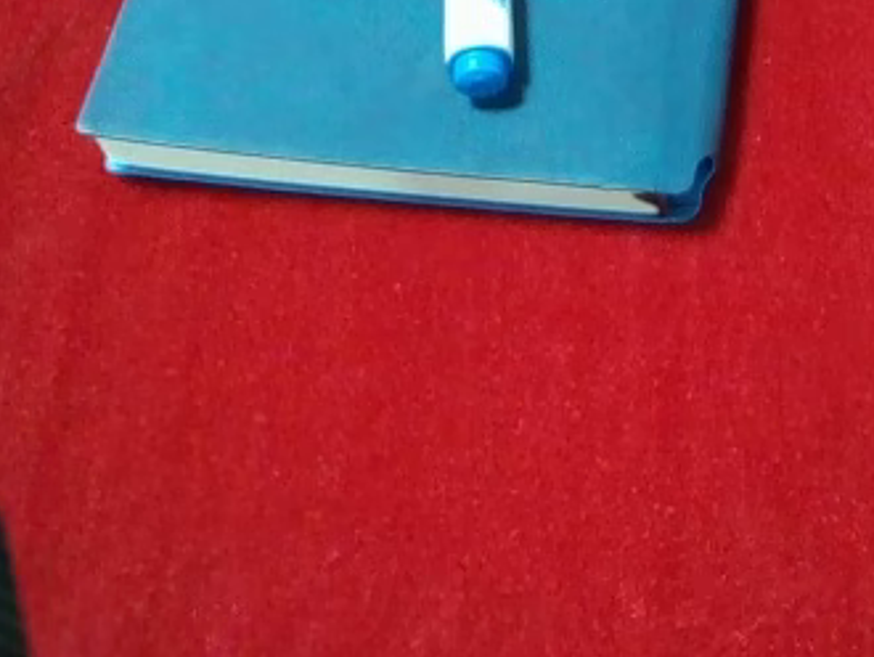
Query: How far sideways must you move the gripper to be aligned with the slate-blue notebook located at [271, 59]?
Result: That's 88 millimeters to the left.
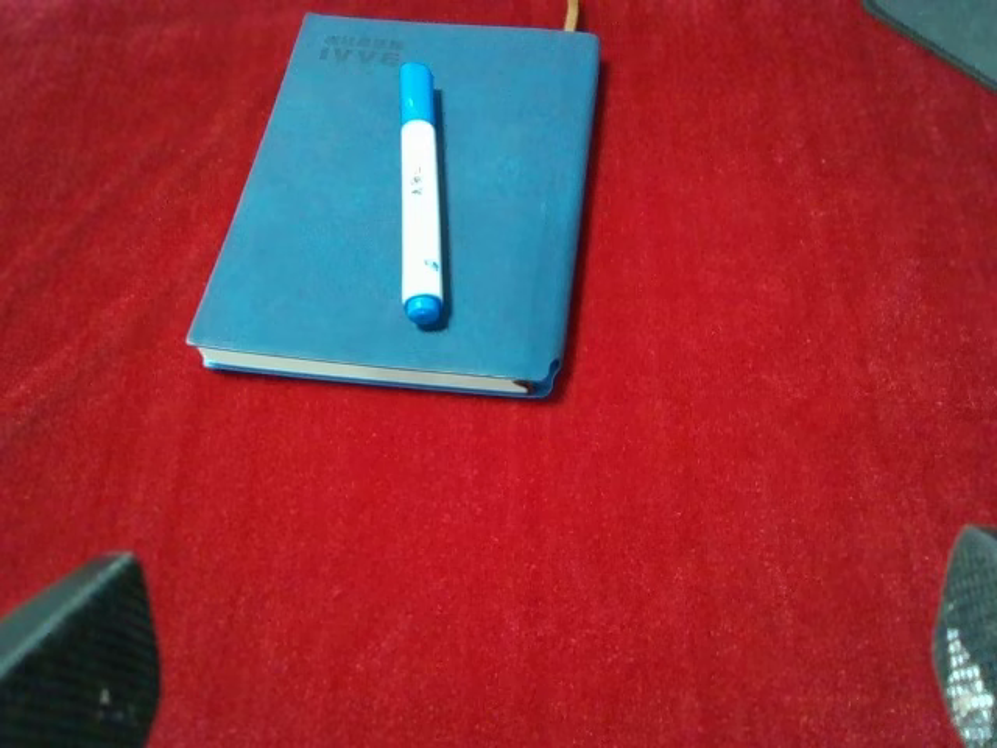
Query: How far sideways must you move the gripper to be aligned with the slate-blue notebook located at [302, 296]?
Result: That's 87 millimeters to the left.
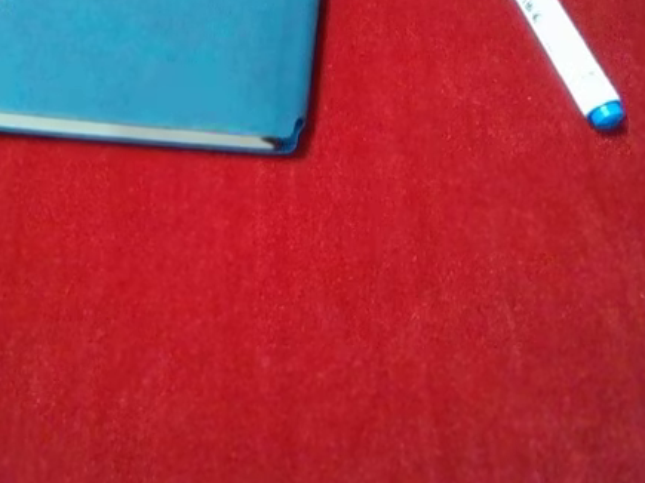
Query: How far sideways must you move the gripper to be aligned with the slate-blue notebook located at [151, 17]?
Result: That's 52 millimeters to the left.
